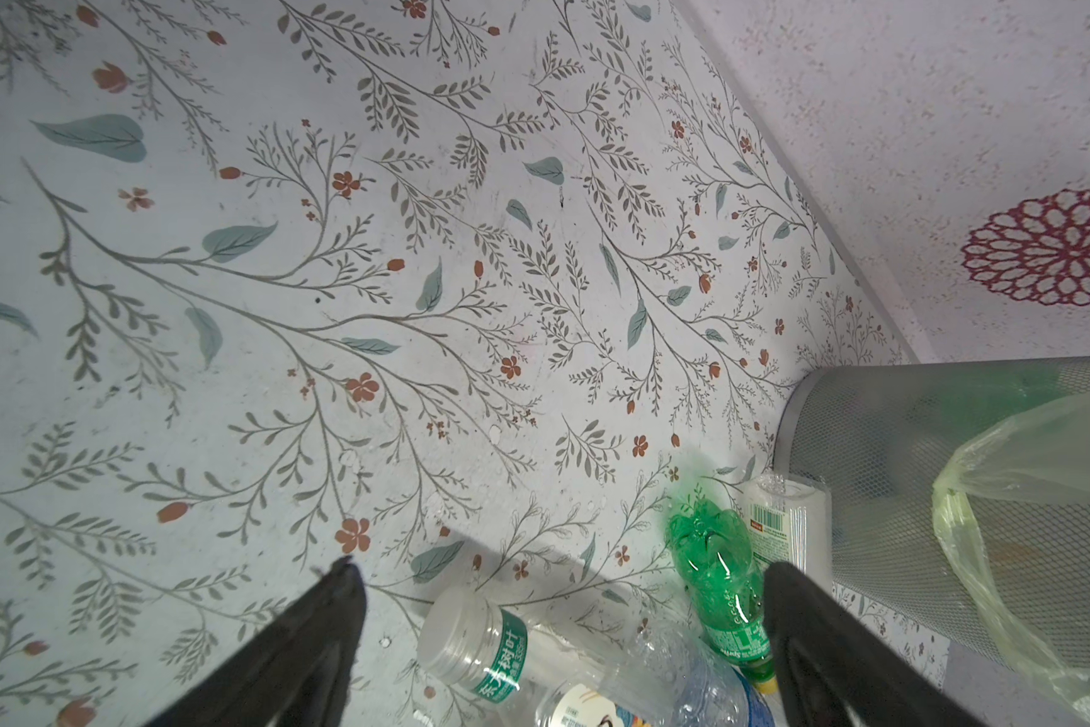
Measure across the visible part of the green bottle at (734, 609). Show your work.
Actual size ≈ 16.1 cm
Opposite edges: (693, 500), (765, 692)
Apparent size = √((765 - 693)² + (692 - 500)²) = 205 px
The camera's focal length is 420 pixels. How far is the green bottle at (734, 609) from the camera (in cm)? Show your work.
Distance from the camera = focal length · actual size / apparent size = 420 · 16.1 / 205 = 33.0 cm
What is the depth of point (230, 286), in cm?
20.9
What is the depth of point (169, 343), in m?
0.20
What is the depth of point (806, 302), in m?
0.47
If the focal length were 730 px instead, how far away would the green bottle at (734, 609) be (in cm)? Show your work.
Distance from the camera = focal length · actual size / apparent size = 730 · 16.1 / 205 = 57.3 cm
